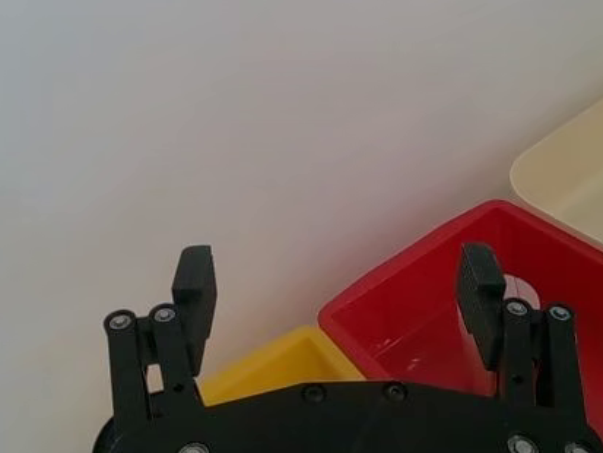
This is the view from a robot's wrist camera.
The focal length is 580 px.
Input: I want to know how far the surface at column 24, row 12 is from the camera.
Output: The depth is 29.4 cm.
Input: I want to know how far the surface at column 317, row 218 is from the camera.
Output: The depth is 44.3 cm.
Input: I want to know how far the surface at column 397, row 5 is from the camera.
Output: The depth is 39.8 cm.
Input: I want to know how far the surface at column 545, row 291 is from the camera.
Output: The depth is 42.7 cm.
